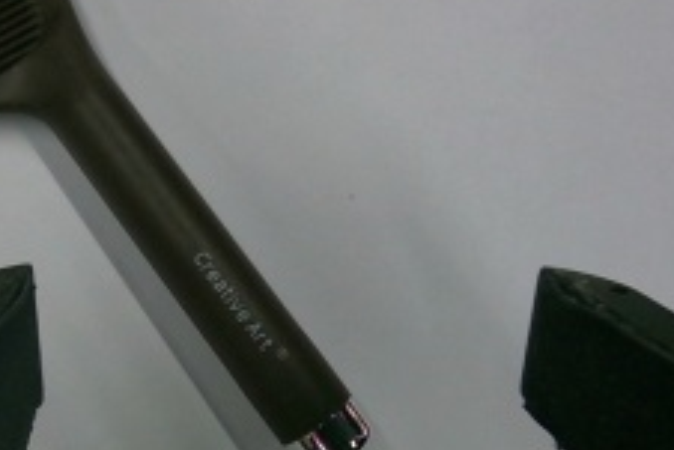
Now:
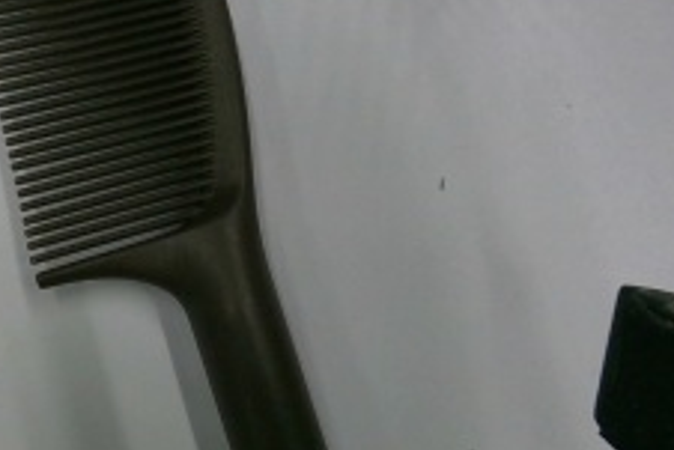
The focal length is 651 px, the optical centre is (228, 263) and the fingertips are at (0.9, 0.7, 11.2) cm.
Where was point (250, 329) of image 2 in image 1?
[104, 118]
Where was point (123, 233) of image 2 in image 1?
out of view
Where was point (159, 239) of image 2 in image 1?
[5, 70]
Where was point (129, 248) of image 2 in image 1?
out of view
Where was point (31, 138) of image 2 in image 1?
out of view
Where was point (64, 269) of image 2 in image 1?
out of view
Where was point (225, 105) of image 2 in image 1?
out of view
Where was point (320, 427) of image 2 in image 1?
[191, 182]
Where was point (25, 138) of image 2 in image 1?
out of view
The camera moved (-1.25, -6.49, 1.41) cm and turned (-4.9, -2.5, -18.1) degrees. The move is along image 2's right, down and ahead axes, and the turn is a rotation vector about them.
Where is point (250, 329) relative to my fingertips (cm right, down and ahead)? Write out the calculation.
Same point in image 1: (104, 118)
Lens distortion: small
With the camera's turn undone = (104, 118) rotated by (4.9, 2.5, 18.1) degrees = (191, 32)
Disparity in y = 32 - 329 = -297 px
Pixels from centre = 32 - 263 = -231 px
Depth = (focal length * move down - pixels from centre * move ahead) / disparity = (651 * (-6.49) - (-231) * 1.41) / (-297) = (-4224.99 - (-325.71)) / (-297) = -3899.28 / (-297) = 13.1 cm
Right of the camera = (x - centre x) * depth / focal length = (250 - 228) * 13.1 / 651 = 0.4 cm
Down from the camera = (y - centre y) * depth / focal length = (329 - 263) * 13.1 / 651 = 1.3 cm
Offset = (right, down, depth) - fingertips = (0.4, 1.3, 13.1) - (0.9, 0.7, 11.2) = (-0.5, 0.6, 1.9) cm
Is that point where the fingertips would close? no
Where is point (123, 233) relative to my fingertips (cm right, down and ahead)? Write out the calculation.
Same point in image 1: out of view, so can't triangulate
Depth ~ 13.0 cm
Right of the camera = (x - centre x) * depth / focal length = (123 - 228) * 13.0 / 651 = -2.1 cm
Down from the camera = (y - centre y) * depth / focal length = (233 - 263) * 13.0 / 651 = -0.6 cm
Offset = (right, down, depth) - fingertips = (-2.1, -0.6, 13.0) - (0.9, 0.7, 11.2) = (-3.0, -1.3, 1.8) cm
Is that point where the fingertips would close? no
